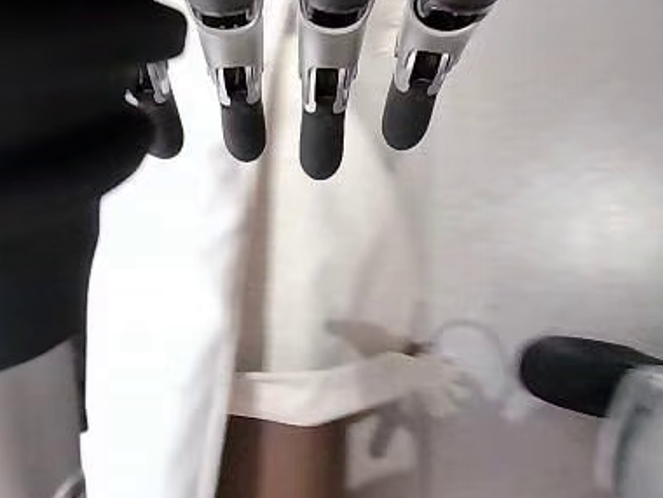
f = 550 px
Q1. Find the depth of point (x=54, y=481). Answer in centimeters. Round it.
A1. Roughly 8 cm.

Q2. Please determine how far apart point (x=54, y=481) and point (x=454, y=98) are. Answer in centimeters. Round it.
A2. Roughly 66 cm.

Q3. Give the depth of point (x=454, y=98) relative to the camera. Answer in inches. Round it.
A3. Roughly 27 in.

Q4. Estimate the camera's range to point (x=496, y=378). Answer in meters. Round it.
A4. Roughly 0.61 m.

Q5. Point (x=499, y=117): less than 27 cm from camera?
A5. Nope.

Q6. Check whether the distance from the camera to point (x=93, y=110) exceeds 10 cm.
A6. Nope.

